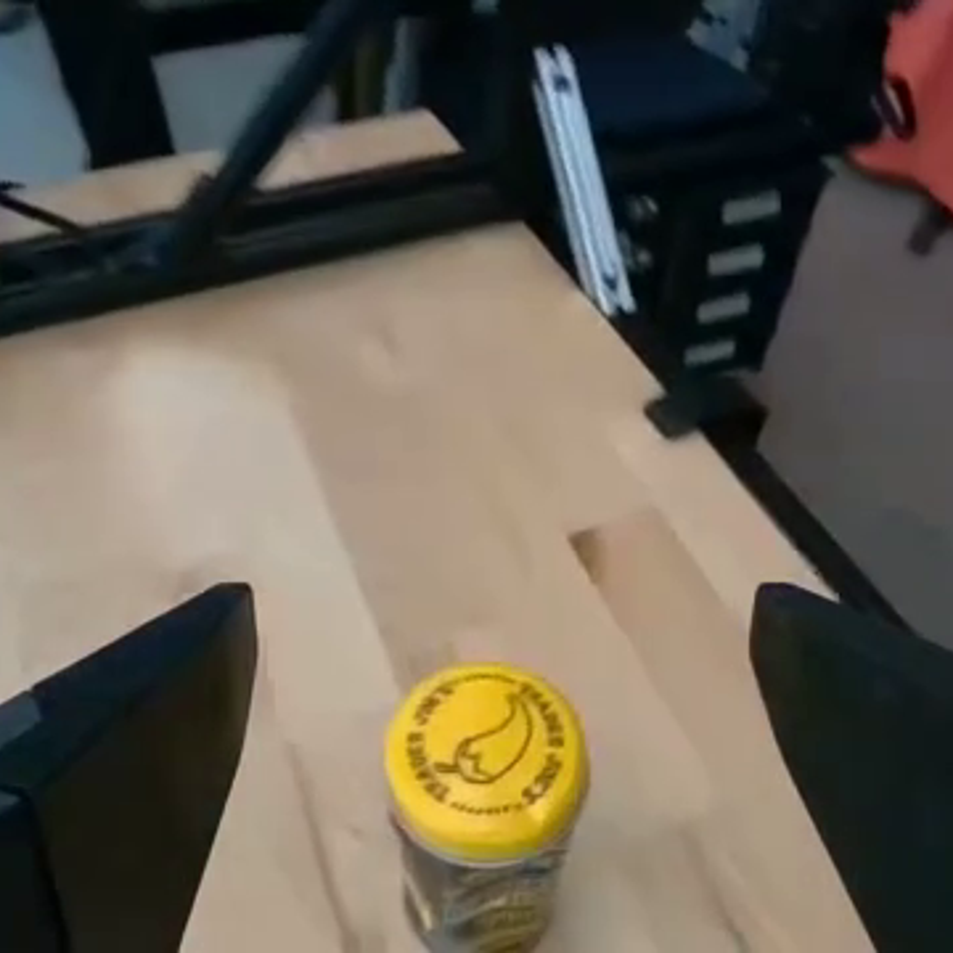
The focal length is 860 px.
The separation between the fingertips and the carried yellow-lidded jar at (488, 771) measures 10 cm.
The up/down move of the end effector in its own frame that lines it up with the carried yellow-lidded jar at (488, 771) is 7 cm down.
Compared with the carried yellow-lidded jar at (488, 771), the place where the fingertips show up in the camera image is higher.
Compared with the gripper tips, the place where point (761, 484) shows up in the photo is higher.
